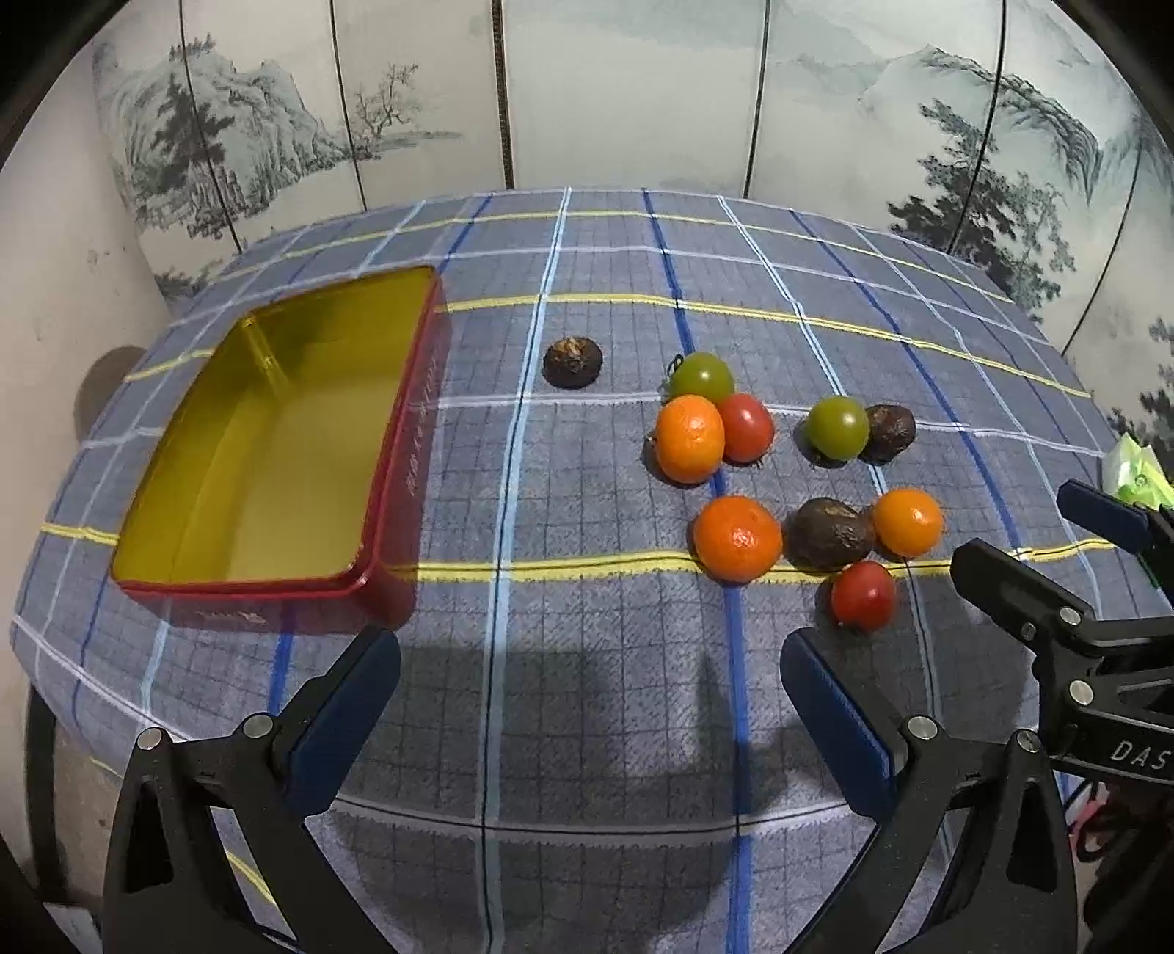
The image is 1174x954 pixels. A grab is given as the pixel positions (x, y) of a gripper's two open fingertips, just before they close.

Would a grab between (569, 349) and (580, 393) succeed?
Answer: Yes

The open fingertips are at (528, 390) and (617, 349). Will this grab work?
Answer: Yes

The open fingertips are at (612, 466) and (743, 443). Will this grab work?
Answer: Yes

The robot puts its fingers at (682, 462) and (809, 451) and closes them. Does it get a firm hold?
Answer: No

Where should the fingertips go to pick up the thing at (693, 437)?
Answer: [[630, 444], [738, 471]]

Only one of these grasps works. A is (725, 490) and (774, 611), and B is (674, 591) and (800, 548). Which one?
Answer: A

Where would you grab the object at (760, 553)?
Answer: [[671, 518], [790, 583]]

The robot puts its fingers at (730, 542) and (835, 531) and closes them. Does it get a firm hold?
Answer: No

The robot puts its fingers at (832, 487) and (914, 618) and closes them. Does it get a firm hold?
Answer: No

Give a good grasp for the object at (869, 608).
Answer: [[791, 585], [878, 558]]

